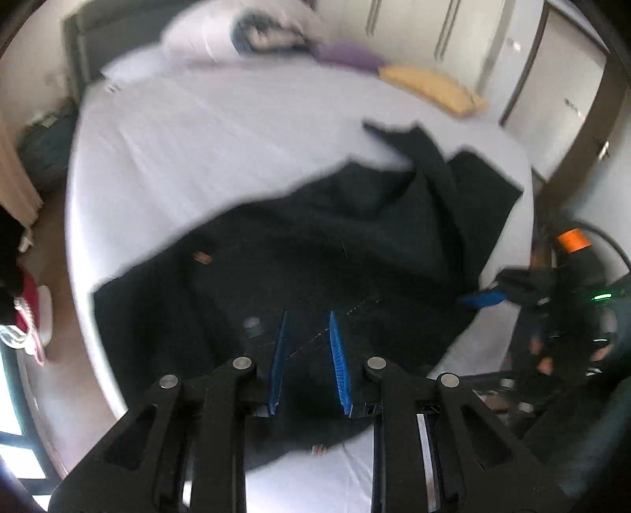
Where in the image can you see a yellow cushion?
(429, 88)

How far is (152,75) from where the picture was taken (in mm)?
862

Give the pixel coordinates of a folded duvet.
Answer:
[252,35]

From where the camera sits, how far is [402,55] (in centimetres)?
171.9

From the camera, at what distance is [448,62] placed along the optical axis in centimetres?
147.3

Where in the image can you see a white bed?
[220, 130]

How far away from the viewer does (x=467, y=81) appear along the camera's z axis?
147.3 centimetres

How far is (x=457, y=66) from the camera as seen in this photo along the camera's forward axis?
1.439 metres

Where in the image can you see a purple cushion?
[347,55]
